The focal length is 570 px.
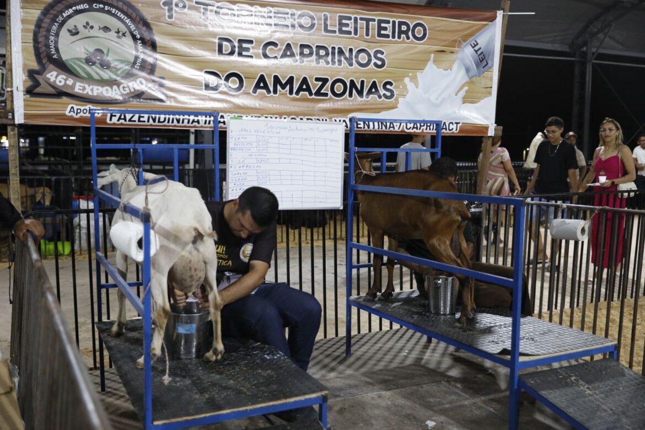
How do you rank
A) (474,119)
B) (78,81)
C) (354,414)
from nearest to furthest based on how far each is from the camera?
(354,414)
(78,81)
(474,119)

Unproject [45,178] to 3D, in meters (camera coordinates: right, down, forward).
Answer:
(-5.06, -0.66, 10.44)

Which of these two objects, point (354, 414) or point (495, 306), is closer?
point (354, 414)

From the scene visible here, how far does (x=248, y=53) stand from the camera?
5.08 m

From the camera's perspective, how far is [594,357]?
4926mm

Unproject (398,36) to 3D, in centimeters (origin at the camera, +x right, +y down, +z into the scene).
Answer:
(74, -174, 556)

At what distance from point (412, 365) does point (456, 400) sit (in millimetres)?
725

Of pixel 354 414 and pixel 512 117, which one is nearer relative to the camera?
pixel 354 414

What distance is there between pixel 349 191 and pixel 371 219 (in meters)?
0.30

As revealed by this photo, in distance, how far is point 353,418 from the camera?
3.71m

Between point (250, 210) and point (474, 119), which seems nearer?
point (250, 210)

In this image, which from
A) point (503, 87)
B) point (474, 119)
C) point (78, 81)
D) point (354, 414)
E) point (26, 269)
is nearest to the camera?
point (26, 269)

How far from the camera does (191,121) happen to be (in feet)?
16.2

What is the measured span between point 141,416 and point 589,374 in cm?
265

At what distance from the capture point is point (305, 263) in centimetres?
895

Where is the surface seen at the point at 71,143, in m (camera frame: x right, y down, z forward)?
(-6.99, -2.00, 15.91)

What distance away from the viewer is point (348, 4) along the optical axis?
530 centimetres

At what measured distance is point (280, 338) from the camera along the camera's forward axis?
11.8ft

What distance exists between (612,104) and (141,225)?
25.0 m

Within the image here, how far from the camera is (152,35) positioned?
4.79 m

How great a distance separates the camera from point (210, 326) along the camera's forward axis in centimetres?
381

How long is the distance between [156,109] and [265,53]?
1.09 m

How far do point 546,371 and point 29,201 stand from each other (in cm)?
919
